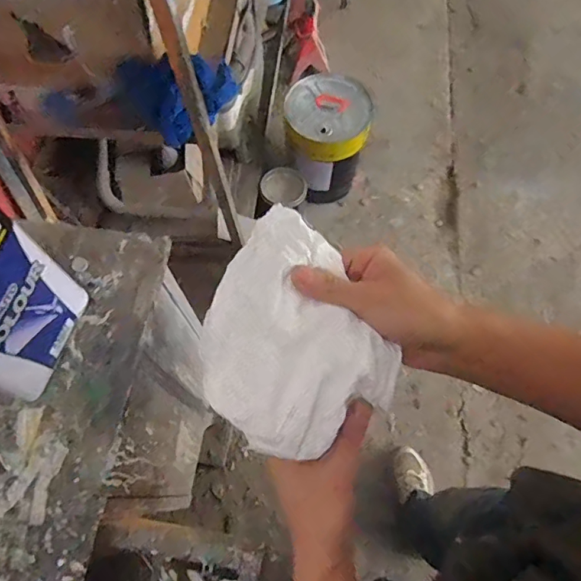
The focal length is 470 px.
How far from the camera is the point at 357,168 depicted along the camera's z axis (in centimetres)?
164.5

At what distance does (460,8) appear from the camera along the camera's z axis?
1.943m

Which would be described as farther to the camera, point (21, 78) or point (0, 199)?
point (0, 199)

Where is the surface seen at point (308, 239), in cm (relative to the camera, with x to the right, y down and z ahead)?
(1.3, -3.8, 35.1)

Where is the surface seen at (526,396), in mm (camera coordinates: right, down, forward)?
(170, 76, 350)

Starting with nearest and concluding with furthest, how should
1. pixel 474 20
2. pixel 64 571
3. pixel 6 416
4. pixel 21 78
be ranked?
pixel 64 571, pixel 6 416, pixel 21 78, pixel 474 20

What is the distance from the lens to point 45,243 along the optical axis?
27.52 inches

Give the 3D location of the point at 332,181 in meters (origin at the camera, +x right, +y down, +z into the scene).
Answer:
(0.143, -0.375, 1.636)

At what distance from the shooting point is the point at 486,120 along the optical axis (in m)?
1.761

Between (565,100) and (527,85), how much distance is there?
148 millimetres

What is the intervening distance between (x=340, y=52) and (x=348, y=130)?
669mm

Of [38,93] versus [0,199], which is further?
[0,199]

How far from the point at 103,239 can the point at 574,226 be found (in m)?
1.513

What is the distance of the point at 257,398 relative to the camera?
33.6cm

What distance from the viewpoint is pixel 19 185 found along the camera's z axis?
1.080 metres

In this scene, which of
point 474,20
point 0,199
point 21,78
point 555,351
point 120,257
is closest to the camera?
point 555,351

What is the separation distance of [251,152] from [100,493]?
118.3cm

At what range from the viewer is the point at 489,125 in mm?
1757

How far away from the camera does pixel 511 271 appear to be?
5.192 feet

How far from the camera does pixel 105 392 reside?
2.015ft

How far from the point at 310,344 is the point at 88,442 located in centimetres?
40.5

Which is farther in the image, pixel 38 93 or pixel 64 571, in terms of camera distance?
pixel 38 93

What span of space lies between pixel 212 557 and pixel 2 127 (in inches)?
36.18
